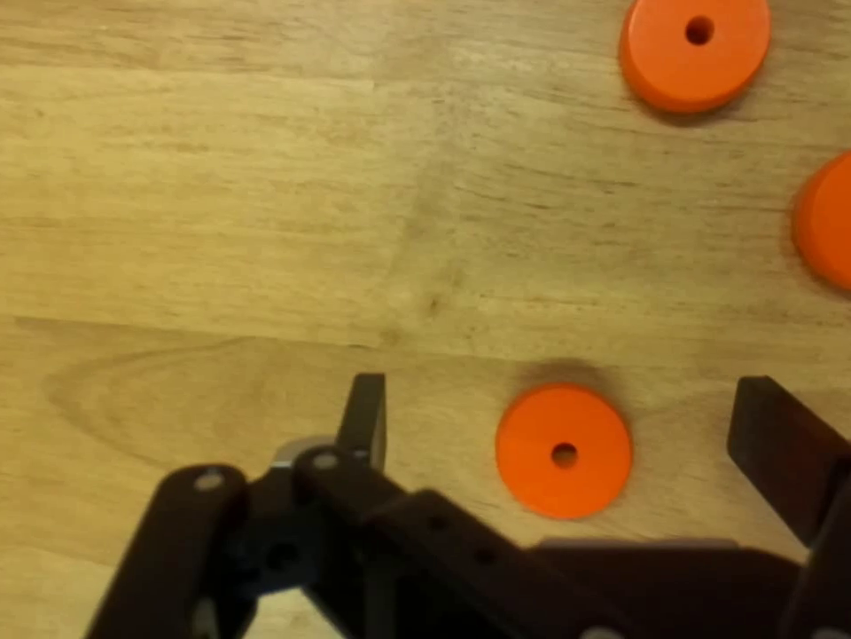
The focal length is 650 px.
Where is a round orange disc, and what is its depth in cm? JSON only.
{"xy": [695, 41], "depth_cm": 17.0}
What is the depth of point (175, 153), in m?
0.19
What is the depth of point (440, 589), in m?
0.08
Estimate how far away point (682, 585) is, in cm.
8.8
